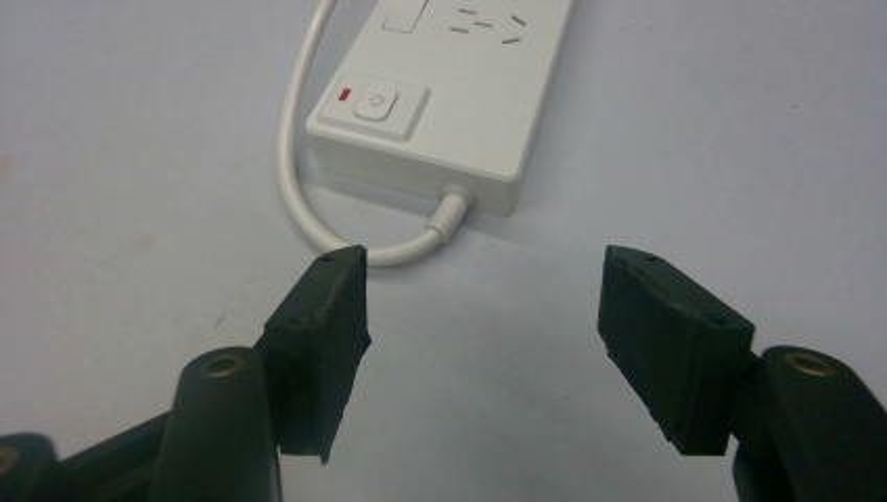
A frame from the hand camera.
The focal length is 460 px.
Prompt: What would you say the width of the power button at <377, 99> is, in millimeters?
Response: Approximately 14 millimeters.

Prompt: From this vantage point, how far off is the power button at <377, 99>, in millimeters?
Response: Approximately 176 millimeters.

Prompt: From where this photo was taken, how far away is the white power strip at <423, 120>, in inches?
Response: The depth is 6.8 inches.

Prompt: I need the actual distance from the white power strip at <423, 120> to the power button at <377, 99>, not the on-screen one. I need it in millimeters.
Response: approx 20 millimeters

